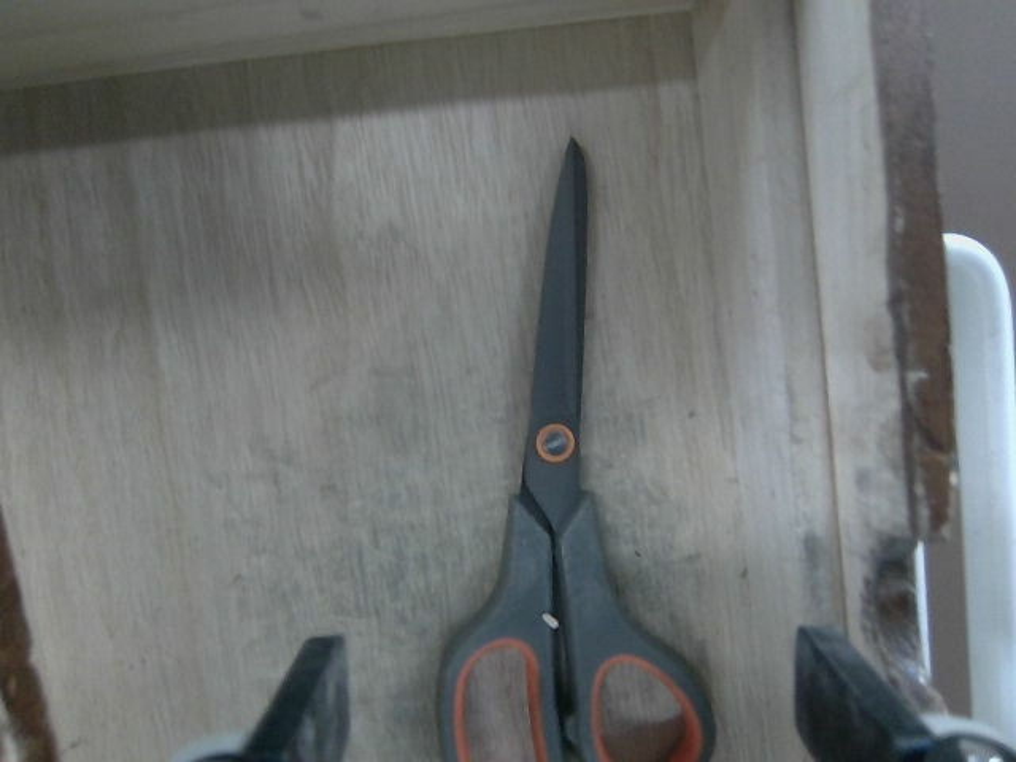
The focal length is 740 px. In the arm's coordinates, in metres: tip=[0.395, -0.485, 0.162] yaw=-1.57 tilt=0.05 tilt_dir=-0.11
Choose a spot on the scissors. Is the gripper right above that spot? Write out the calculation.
Scissors: pixel (551, 610)
Where the gripper would land: (556, 590)
Offset right in the image ≈ -0.001 m
Offset up in the image ≈ -0.005 m
Image right, in the arm's axes = (cos(yaw), sin(yaw)) = (cos(-1.57), sin(-1.57)) = (0.001, -1.000)
Image up, in the arm's axes = (-sin(yaw), cos(yaw)) = (1.000, 0.001)
Move = offset right × image right + offset up × image up = -0.001 × (0.001, -1.000) + (-0.005) × (1.000, 0.001) = (-0.005, 0.001) m
New position = tip + move = (0.395, -0.485) + (-0.005, 0.001) = (0.390, -0.484) m
Length of the move = √((-0.005)² + 0.001²) = 0.005 m
Lined up (within 0.02 m)? 0.005 < 0.02, so yes
